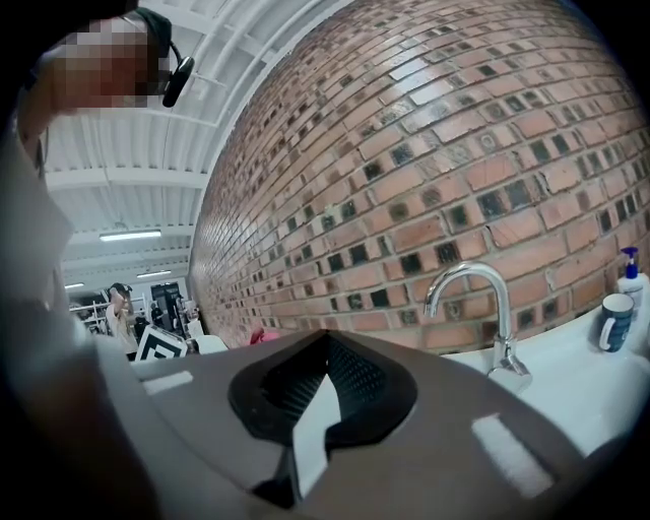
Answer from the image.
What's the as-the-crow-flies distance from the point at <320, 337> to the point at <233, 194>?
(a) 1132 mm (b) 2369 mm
(a)

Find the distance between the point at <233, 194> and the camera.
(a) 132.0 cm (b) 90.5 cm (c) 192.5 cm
(b)

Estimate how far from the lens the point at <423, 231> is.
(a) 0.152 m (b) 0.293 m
(b)

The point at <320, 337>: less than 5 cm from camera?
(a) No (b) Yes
(a)

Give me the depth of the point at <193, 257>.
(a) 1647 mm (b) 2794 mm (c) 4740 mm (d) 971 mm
(b)

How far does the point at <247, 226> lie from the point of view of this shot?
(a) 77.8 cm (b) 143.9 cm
(a)

